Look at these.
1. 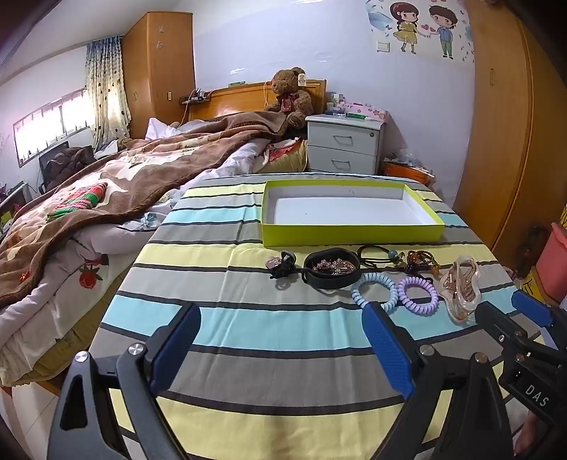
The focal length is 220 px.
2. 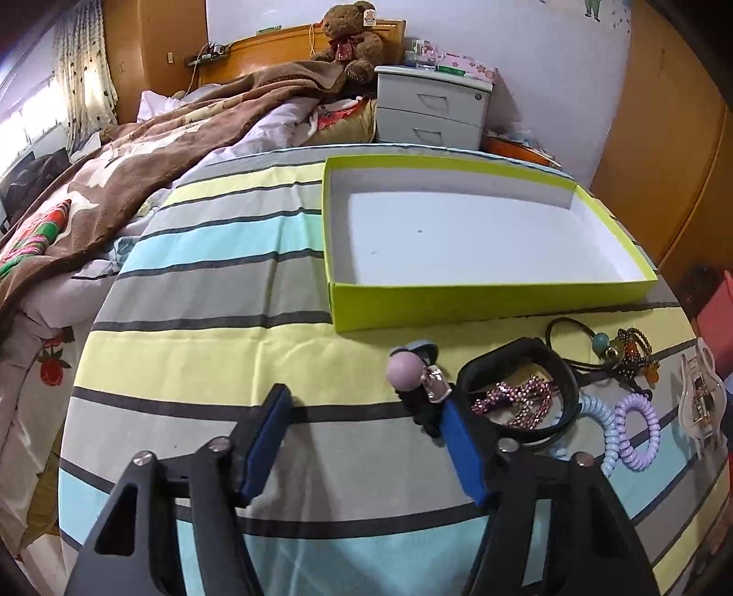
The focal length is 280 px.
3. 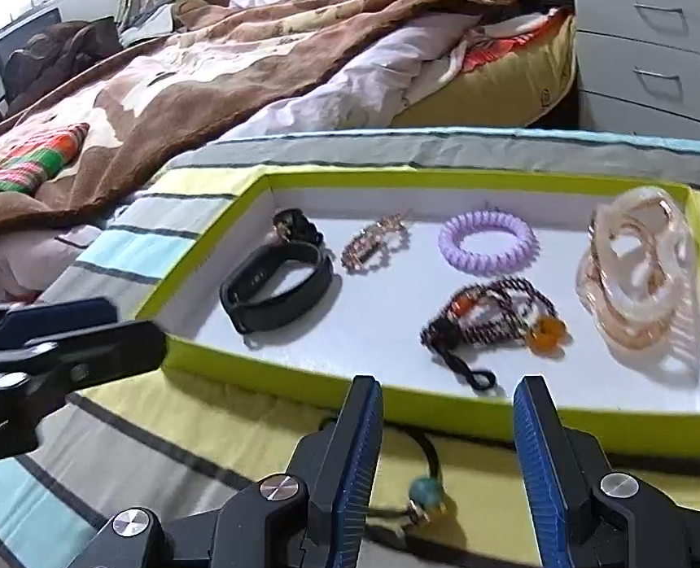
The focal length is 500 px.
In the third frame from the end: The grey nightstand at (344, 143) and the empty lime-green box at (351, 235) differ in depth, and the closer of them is the empty lime-green box.
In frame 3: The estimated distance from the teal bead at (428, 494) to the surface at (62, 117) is 159.0 cm.
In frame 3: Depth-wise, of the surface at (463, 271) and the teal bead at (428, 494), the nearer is the teal bead at (428, 494).
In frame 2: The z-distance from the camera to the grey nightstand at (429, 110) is 75.9 cm.
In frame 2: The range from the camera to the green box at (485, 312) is 14.3 cm.
